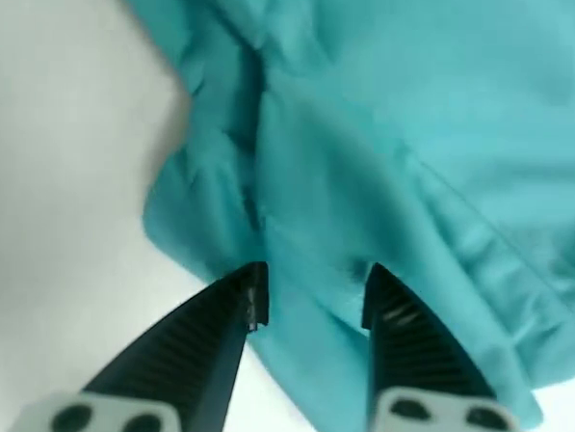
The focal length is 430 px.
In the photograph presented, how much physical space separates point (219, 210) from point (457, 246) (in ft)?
0.251

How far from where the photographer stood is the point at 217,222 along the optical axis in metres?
0.134

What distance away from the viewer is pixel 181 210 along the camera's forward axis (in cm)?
13.6

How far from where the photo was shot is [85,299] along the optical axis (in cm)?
14.9

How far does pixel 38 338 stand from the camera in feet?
0.501

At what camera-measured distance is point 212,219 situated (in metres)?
0.133

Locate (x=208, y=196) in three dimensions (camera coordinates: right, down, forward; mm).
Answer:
(-24, -6, 132)

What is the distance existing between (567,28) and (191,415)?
14.2cm

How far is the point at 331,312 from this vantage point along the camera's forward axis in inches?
5.56

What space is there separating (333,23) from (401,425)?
0.102m

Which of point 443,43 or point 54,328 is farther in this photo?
point 54,328

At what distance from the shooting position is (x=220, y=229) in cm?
13.4

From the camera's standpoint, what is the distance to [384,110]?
0.129 meters

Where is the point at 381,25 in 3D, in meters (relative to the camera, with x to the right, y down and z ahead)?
(0.027, -0.053, 0.122)

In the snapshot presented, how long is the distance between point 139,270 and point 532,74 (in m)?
0.138
